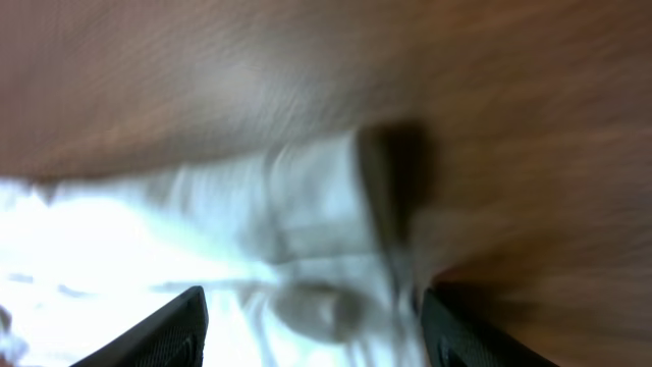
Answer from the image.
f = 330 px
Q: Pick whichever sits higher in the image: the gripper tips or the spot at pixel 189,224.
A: the spot at pixel 189,224
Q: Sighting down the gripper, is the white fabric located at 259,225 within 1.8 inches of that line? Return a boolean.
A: true
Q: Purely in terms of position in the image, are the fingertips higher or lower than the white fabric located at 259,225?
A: lower
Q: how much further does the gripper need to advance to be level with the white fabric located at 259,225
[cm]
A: around 3.2 centimetres
